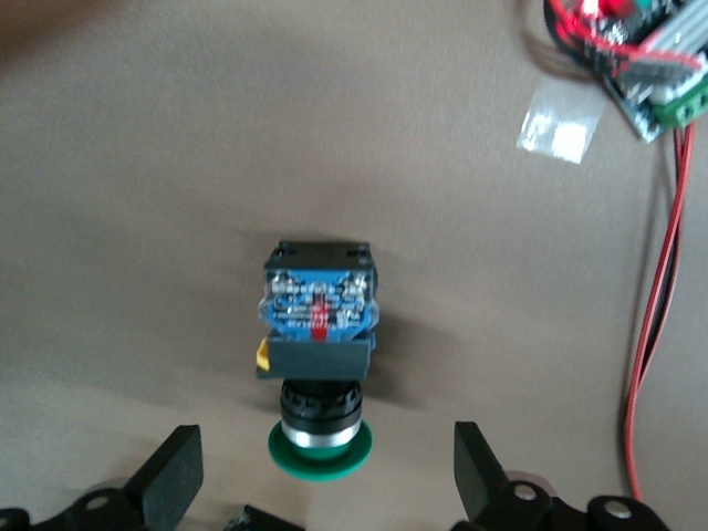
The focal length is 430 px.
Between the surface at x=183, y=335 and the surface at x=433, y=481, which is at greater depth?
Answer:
surface at x=433, y=481
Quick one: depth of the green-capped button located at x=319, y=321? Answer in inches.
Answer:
5.3
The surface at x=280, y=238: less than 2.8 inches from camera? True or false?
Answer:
False
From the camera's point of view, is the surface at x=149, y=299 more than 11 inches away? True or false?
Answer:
False
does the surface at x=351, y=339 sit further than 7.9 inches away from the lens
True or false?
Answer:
False
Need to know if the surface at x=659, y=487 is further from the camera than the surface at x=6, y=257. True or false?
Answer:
True
